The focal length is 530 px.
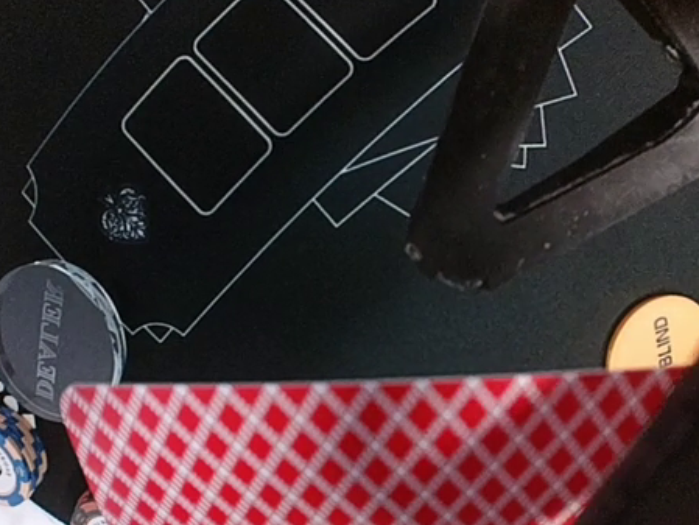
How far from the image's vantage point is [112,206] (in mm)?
170

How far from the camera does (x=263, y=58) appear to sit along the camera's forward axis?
0.160m

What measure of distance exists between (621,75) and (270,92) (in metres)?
0.118

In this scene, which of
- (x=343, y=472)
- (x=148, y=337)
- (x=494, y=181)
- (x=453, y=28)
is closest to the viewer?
(x=343, y=472)

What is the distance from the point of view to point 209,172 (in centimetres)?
16.7

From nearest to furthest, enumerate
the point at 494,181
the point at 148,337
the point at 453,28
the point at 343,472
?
1. the point at 343,472
2. the point at 494,181
3. the point at 453,28
4. the point at 148,337

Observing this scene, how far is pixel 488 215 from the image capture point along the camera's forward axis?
0.264ft

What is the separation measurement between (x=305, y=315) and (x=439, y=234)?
0.326 ft

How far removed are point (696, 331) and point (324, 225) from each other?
14.4 cm

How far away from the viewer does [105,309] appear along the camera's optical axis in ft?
0.559

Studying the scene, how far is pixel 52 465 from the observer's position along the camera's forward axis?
0.189m

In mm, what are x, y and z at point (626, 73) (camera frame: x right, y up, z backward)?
(93, 68, -156)

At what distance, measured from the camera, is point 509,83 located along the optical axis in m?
0.071

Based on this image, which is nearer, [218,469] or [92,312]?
[218,469]

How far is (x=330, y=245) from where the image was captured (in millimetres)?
170

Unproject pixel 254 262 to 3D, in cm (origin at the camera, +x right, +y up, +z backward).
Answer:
(-3.1, 0.0, -17.2)

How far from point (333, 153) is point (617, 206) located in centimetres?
10.2

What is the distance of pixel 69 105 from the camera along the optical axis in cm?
16.4

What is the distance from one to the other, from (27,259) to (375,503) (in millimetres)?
174

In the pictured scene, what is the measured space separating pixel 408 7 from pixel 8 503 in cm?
24.4

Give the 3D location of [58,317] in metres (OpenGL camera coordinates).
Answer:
(-0.105, -0.017, -0.169)

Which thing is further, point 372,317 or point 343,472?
point 372,317

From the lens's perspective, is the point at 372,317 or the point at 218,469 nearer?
the point at 218,469
